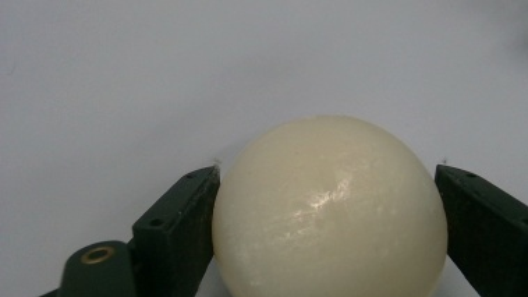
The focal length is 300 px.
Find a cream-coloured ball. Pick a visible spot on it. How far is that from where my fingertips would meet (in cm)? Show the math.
Where the fingertips would meet: pixel (321, 187), depth: about 11.4 cm
Cream-coloured ball: pixel (330, 225), depth: about 6.9 cm
Ahead = object depth - fingertip depth = 6.9 - 11.4 = -4.5 cm
Right of the fingertips: about -0.1 cm
Down from the fingertips: about 0.6 cm
Distance = sqrt(ahead^2 + right^2 + down^2) = sqrt((-4.5)^2 + (-0.1)^2 + 0.6^2) = 4.5 cm
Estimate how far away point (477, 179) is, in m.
0.08
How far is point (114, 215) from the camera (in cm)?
11.3
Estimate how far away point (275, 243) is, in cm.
7.0
